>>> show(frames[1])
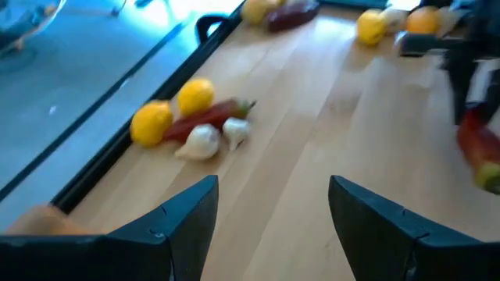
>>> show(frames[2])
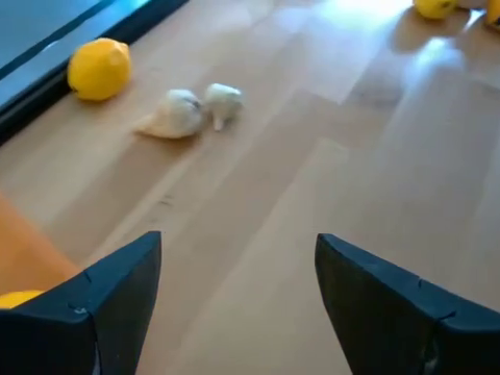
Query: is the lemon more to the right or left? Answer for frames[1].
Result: left
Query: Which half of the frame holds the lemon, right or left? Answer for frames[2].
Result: left
